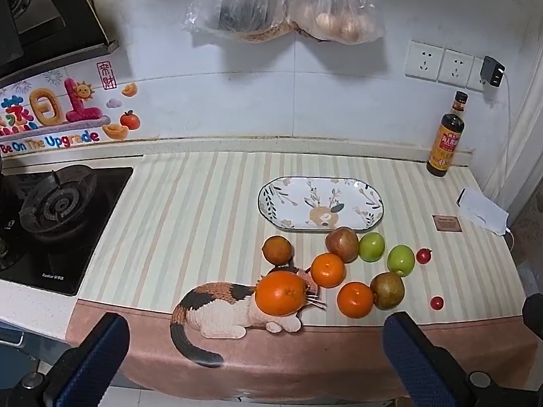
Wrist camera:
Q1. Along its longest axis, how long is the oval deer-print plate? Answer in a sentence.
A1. End to end, the oval deer-print plate spans about 27.8 cm.

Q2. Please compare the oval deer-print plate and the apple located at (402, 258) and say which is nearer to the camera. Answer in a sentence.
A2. Between the oval deer-print plate and the apple located at (402, 258), the one more in the foreground is the apple.

